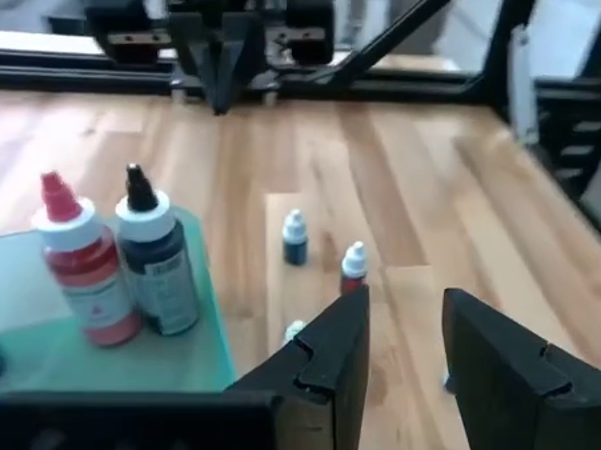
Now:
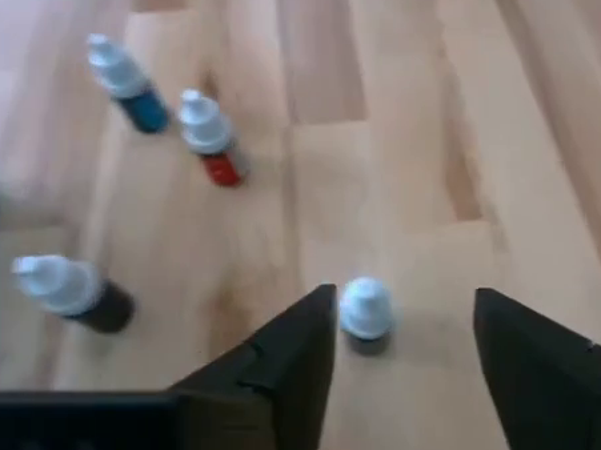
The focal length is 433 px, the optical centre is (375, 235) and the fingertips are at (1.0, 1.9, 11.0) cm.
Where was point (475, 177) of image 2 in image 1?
[496, 299]
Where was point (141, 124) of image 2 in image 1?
[293, 259]
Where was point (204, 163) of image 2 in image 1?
[341, 284]
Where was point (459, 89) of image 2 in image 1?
[477, 251]
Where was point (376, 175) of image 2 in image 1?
[441, 296]
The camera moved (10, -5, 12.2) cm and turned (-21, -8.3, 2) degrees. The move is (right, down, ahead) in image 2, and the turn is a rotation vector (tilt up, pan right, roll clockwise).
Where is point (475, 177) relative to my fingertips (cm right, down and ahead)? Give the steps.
Match in image 1: (496, 299)
Lens distortion: small
Corrected for the turn = (496, 299) rotated by (21, 8.3, -2) degrees = (570, 131)
Parallax in x = 570 − 475 = 95 px
Pixels from centre = 570 − 375 = 195 px
Depth = (focal length × move right − pixels from centre × move ahead) / parallax = (433 × 10 − 195 × 12.2) / 95 = (4330 − 2379) / 95 = 1951 / 95 = 20.5 cm
Right of the camera = (x − centre x) × depth / focal length = (475 − 375) × 20.5 / 433 = 4.7 cm
Down from the camera = (y − centre y) × depth / focal length = (177 − 235) × 20.5 / 433 = -2.7 cm
Offset = (right, down, depth) − fingertips = (4.7, -2.7, 20.5) − (1.0, 1.9, 11.0) = (3.7, -4.6, 9.5) cm
Would the fingertips close on that exact spot? no
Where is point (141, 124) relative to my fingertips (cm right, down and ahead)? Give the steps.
Match in image 1: (293, 259)
Lens distortion: small
Corrected for the turn = (293, 259) rotated by (21, 8.3, -2) degrees = (353, 98)
Parallax in x = 353 − 141 = 212 px
Pixels from centre = 353 − 375 = -22 px
Depth = (focal length × move right − pixels from centre × move ahead) / parallax = (433 × 10 − (-22) × 12.2) / 212 = (4330 − (-268.4)) / 212 = 4598.4 / 212 = 21.7 cm
Right of the camera = (x − centre x) × depth / focal length = (141 − 375) × 21.7 / 433 = -11.7 cm
Down from the camera = (y − centre y) × depth / focal length = (124 − 235) × 21.7 / 433 = -5.6 cm
Offset = (right, down, depth) − fingertips = (-11.7, -5.6, 21.7) − (1.0, 1.9, 11.0) = (-12.7, -7.5, 10.7) cm
Would the fingertips close on that exact spot? no
